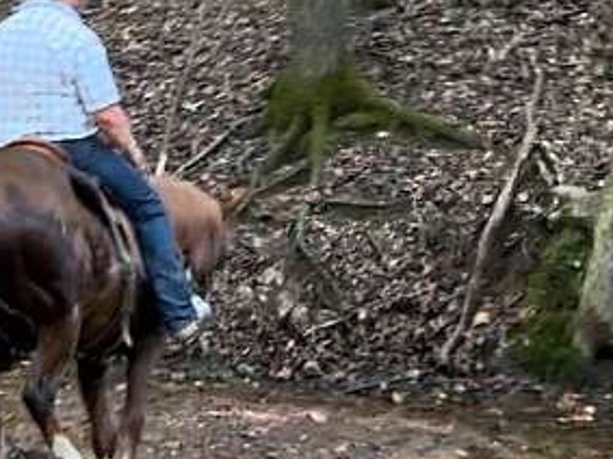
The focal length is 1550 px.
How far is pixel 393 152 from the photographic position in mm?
12784

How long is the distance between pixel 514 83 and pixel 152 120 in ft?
10.8

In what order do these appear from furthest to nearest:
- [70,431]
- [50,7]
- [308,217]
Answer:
[308,217], [70,431], [50,7]

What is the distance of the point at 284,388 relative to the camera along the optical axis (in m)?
11.3

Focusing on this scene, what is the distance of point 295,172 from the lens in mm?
12829

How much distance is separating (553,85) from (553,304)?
2521mm

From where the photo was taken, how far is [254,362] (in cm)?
1168

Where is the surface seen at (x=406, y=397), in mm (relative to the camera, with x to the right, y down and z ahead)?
(698, 1183, 11059)

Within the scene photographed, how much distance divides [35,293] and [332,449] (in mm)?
2990

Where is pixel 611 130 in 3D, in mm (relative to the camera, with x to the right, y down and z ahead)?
(2391, -777, 12416)

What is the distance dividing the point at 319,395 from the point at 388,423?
0.78 meters

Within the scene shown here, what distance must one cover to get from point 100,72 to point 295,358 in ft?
14.0

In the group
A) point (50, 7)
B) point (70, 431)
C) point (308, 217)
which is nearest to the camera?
point (50, 7)

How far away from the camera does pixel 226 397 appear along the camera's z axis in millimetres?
11170

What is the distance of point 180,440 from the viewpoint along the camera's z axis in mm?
10063

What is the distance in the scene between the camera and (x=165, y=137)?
1369cm

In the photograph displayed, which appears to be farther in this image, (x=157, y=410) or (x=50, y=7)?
(x=157, y=410)

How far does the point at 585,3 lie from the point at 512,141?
2.00 metres

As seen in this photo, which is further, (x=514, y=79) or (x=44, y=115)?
(x=514, y=79)

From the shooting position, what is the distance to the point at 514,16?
547 inches

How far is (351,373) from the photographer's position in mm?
11377

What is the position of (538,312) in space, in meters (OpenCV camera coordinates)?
(1.64, 0.59, 11.23)

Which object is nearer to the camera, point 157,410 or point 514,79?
point 157,410
